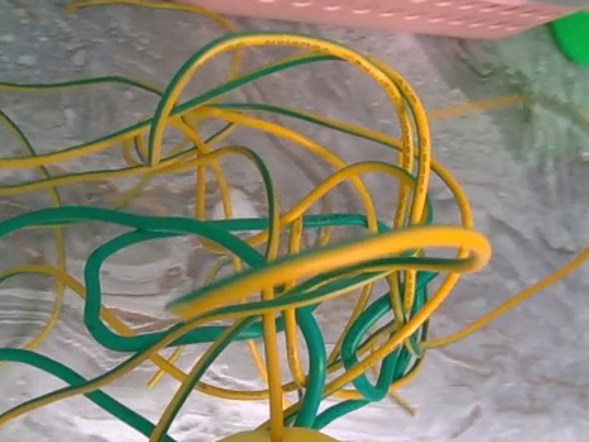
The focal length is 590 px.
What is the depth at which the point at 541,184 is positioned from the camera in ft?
1.079

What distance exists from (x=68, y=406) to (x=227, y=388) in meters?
0.053

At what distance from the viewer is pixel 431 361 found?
0.845ft

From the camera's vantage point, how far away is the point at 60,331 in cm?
16.4

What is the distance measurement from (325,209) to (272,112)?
0.042m

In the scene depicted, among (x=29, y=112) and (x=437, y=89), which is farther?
(x=437, y=89)

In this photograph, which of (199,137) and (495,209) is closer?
(199,137)

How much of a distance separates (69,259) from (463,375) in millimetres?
184

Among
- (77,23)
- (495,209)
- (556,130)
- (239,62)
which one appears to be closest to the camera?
(77,23)

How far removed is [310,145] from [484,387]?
0.145 metres

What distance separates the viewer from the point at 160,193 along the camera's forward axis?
18.9cm

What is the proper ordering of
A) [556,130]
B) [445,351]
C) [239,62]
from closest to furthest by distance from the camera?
[239,62], [445,351], [556,130]

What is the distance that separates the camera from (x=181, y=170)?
194 mm

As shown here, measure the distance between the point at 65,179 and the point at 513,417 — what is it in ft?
0.775

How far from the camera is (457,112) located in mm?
290

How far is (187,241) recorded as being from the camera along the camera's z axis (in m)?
0.193

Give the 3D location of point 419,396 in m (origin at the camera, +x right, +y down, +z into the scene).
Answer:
(0.053, 0.074, 0.250)

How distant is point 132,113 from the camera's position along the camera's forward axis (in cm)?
18.7

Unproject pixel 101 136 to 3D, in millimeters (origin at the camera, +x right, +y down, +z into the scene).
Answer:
(-59, -26, 179)

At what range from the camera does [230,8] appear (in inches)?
8.02

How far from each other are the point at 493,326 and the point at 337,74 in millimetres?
143

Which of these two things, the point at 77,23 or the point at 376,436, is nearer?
the point at 77,23

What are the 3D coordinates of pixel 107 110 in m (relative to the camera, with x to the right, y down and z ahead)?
(-0.058, -0.034, 0.182)
